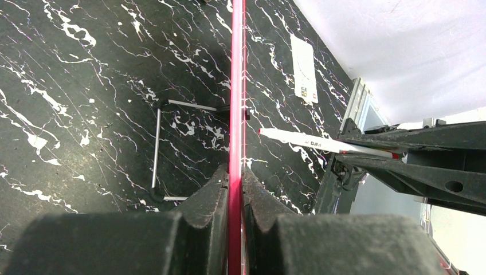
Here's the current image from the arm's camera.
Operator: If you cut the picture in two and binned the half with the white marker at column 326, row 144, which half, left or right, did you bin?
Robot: Right.
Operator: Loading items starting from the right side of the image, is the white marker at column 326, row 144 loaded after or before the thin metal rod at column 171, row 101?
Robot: Before.
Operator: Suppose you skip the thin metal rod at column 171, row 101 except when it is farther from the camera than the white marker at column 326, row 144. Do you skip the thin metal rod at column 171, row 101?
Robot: No.
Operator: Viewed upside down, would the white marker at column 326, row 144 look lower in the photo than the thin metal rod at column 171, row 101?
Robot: No.
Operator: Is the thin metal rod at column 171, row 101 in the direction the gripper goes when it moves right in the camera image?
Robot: No.
